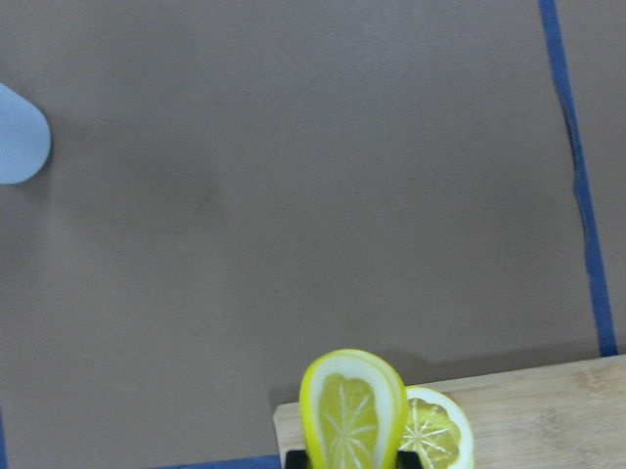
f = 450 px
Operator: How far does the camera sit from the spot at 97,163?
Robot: 11.6 in
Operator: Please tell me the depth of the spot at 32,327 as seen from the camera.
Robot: 11.7 in
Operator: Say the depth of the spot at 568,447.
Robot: 10.2 in
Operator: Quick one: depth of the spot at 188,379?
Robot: 11.3 in
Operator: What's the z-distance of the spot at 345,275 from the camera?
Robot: 11.0 in
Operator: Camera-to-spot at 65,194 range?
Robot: 11.6 in
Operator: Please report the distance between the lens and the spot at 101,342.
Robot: 11.5 in
